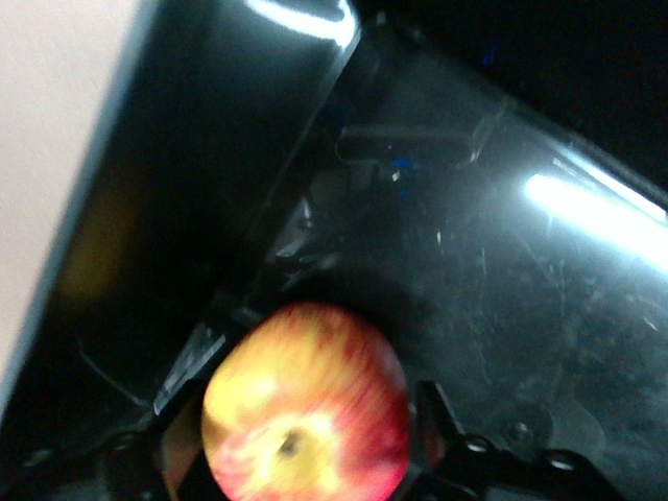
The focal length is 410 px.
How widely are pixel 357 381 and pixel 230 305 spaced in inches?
3.47

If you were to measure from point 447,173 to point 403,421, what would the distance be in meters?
0.091

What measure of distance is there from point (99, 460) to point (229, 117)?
9.7cm

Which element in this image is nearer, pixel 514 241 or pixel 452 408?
pixel 514 241

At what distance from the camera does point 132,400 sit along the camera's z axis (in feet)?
0.592

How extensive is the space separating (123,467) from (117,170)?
71mm

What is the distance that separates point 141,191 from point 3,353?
20.6 centimetres

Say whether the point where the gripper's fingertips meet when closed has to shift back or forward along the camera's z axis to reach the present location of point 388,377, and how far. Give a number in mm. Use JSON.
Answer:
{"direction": "back", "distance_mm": 36}

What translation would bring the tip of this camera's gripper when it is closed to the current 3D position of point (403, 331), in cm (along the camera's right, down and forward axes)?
(3.9, -2.9, 1.1)

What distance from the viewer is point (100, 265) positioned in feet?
0.314

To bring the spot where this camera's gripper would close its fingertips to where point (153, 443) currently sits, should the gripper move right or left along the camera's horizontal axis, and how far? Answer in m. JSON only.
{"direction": "left", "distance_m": 0.041}

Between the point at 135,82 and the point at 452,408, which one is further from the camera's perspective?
the point at 452,408

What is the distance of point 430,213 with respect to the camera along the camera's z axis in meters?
0.161

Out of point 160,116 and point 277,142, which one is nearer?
point 160,116

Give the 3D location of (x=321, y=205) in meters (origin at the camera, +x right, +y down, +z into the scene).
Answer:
(-0.006, -0.021, 0.167)

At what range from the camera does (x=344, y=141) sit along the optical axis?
0.159 m

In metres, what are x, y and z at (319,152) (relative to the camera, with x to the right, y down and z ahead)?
(-0.007, -0.041, 0.162)

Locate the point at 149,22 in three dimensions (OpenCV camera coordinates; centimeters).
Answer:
(-3.1, -3.8, 6.6)

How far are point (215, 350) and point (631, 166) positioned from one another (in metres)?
0.189

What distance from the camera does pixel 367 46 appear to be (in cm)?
14.9

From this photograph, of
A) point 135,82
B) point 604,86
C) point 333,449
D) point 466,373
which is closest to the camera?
point 135,82

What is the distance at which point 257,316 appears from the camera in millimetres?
186

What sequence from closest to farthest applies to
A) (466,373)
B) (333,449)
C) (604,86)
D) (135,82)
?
(135,82), (333,449), (604,86), (466,373)

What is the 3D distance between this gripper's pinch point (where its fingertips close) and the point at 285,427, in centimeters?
4.8

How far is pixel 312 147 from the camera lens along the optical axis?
16.2 cm

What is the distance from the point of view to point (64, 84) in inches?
6.95

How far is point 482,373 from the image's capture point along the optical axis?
0.569 ft
